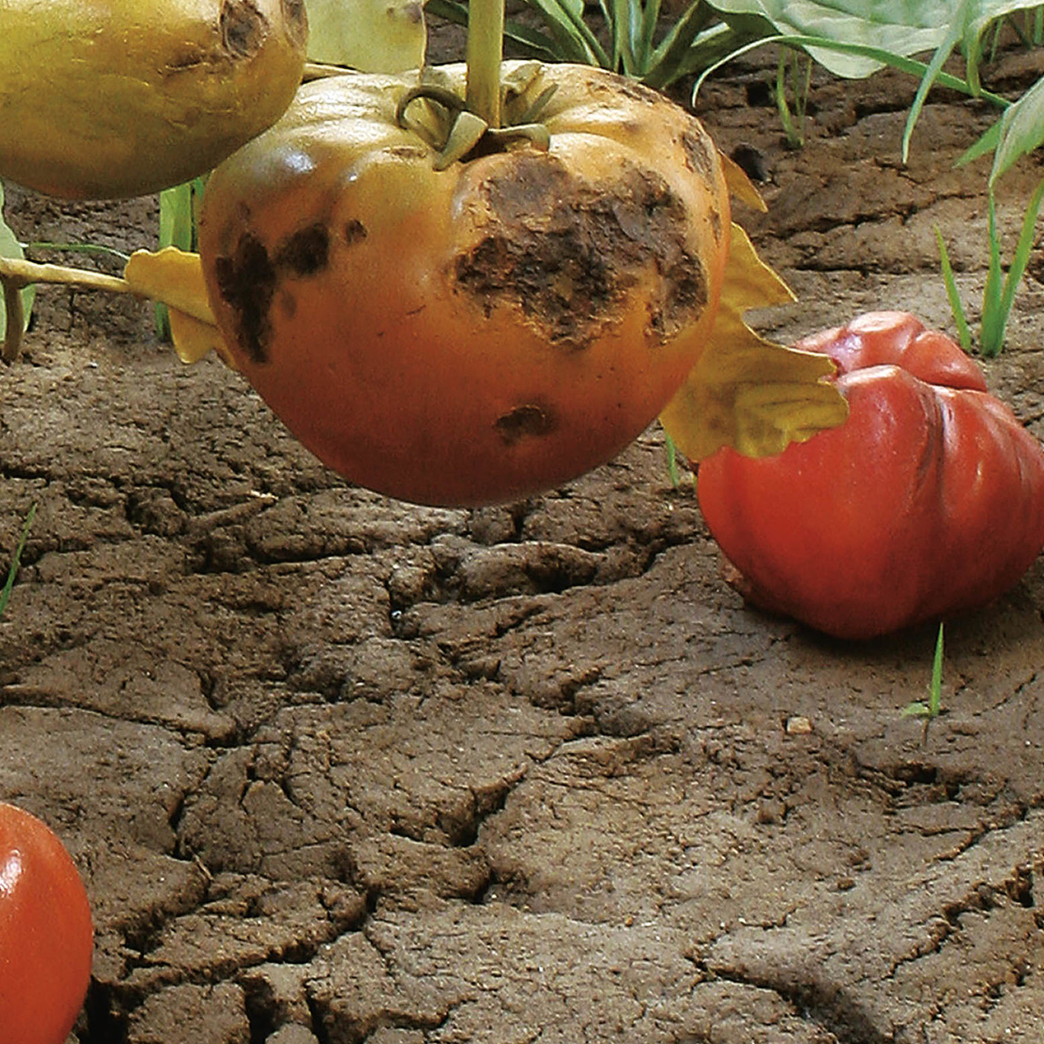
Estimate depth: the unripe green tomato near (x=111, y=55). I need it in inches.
I'd estimate 21.1 in.
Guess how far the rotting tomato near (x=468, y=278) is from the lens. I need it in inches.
22.7 in or so.
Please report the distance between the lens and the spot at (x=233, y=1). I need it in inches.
It's roughly 21.6 in from the lens.
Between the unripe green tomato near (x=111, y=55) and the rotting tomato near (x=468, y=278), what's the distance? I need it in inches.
Somewhere around 3.4 in.
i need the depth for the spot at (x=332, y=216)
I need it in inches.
23.3 in from the camera.
